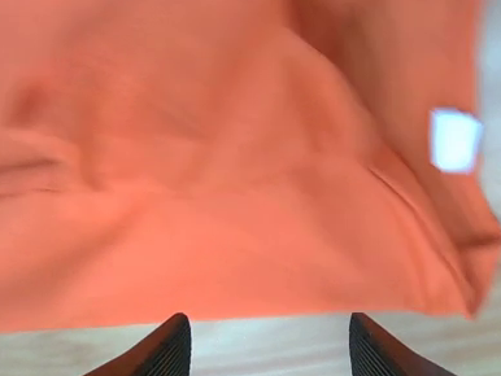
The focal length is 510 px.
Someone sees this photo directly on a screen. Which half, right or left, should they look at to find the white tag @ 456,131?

Right.

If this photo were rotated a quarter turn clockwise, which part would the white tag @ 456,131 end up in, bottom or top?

Bottom.

